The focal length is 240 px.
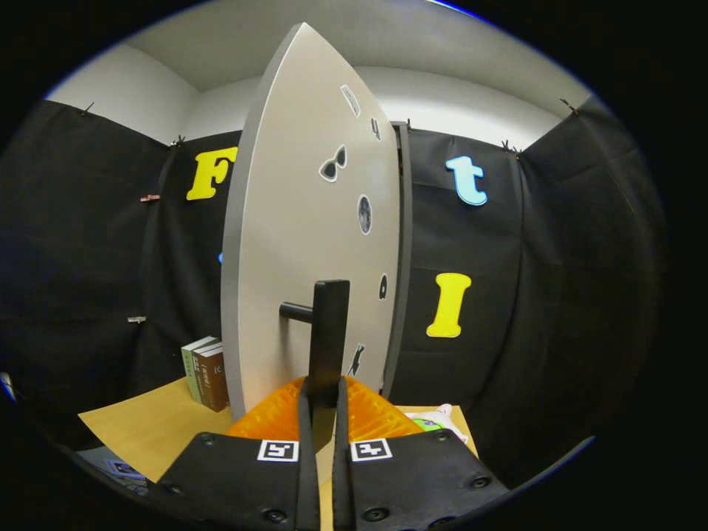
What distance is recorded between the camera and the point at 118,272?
0.641 m

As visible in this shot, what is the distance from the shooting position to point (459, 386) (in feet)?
2.839

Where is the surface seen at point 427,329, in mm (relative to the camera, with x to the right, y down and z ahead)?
(287, 275, 870)

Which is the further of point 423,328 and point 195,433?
point 423,328

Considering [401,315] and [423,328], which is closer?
[401,315]

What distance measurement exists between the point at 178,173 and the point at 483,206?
4.505ft

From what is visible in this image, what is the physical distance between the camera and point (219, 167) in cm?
86.1

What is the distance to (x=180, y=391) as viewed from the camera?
0.574 meters

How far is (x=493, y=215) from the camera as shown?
2.820 feet

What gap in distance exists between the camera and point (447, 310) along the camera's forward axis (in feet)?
2.849

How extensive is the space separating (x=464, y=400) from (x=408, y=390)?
1.008 ft

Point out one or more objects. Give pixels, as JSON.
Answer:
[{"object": "black vertical bar handle", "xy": [329, 332]}, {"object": "wooden table", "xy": [157, 428]}, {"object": "grey cabinet door", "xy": [304, 243]}]

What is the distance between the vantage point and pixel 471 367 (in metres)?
0.864

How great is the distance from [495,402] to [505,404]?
55 mm

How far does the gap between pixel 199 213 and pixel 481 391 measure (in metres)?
1.565

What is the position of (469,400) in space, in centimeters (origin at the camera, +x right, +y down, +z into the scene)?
(56.6, 70.4, 86.4)

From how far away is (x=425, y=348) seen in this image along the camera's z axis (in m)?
0.870

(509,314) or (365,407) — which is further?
(509,314)
